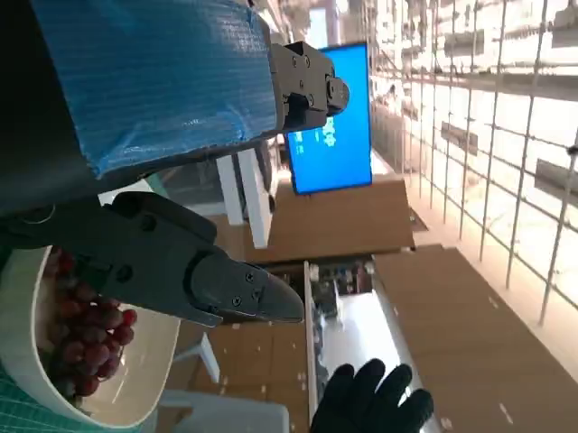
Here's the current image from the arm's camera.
- Check: the spot at 112,368 nearer than 42 cm to camera?
[a] No
[b] Yes
- [b] Yes
- how far the spot at 115,387 from the spot at 145,383
[a] 3.2 cm
[b] 6.3 cm
- [a] 3.2 cm
- Which one is closer to the lens, the spot at 336,157 or the spot at 27,336, in this image?
[a] the spot at 336,157
[b] the spot at 27,336
- [b] the spot at 27,336
- Please determine whether the spot at 61,338 is closer to the camera than the spot at 115,387.
[a] No
[b] Yes
- [b] Yes
- Is the spot at 145,383 in front of the spot at 24,313, as seen from the camera?
[a] Yes
[b] No
- [b] No
